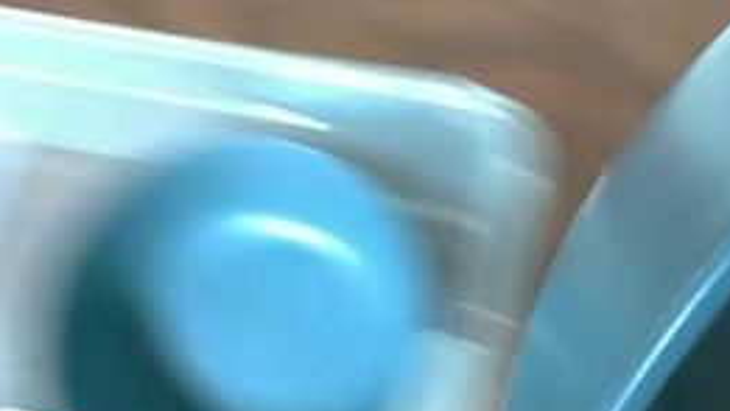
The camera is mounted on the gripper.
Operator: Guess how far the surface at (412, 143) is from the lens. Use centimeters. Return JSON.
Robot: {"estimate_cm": 44.5}
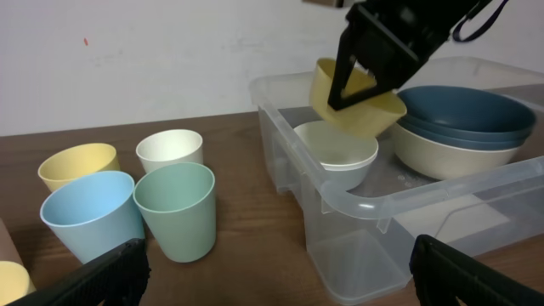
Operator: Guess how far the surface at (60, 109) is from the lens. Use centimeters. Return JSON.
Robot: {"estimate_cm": 55.0}
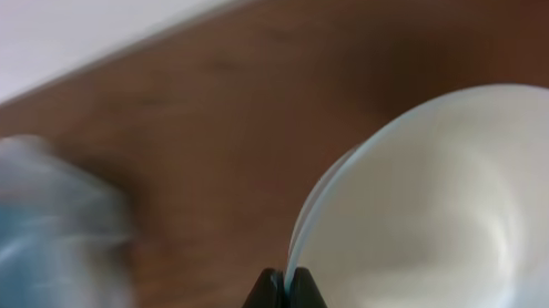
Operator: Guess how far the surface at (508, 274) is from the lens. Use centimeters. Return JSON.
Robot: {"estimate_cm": 13.3}
